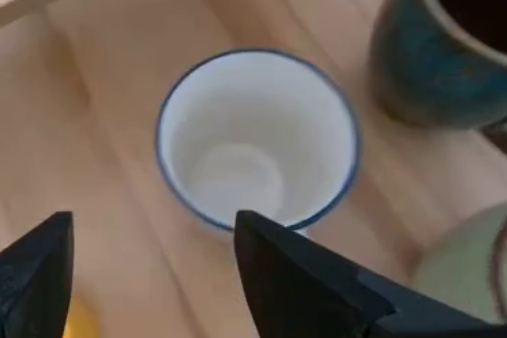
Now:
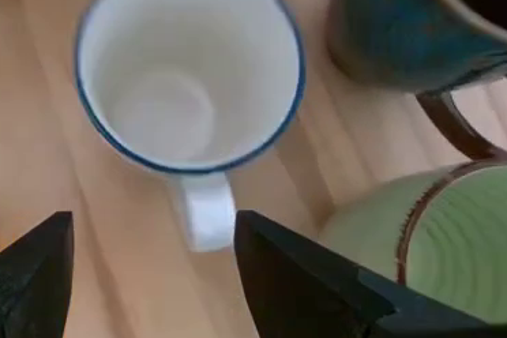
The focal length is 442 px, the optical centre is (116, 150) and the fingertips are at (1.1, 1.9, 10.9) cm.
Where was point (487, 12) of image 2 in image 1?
out of view
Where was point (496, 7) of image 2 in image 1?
out of view
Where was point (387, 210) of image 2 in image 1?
[473, 244]
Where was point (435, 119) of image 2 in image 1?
[505, 149]
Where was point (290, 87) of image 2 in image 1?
[350, 145]
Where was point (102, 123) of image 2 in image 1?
[186, 197]
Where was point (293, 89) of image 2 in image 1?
[352, 146]
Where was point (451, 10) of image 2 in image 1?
[482, 56]
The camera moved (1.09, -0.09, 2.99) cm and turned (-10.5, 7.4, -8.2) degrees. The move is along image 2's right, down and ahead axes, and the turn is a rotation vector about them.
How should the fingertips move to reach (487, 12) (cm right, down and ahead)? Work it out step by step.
In image 1: out of view, so can't triangulate
Depth ~ 22.8 cm
Right of the camera ~ 19.4 cm
Down from the camera ~ -7.2 cm
From the fingertips = (right, down, depth) - fingertips = (19.4, -7.2, 22.8) - (1.1, 1.9, 10.9) = (18.3, -9.1, 11.9) cm
Between the fingers? no
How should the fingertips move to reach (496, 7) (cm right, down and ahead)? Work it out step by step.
In image 1: out of view, so can't triangulate
Depth ~ 22.3 cm
Right of the camera ~ 19.5 cm
Down from the camera ~ -7.3 cm
From the fingertips = (right, down, depth) - fingertips = (19.5, -7.3, 22.3) - (1.1, 1.9, 10.9) = (18.4, -9.2, 11.4) cm
Between the fingers? no
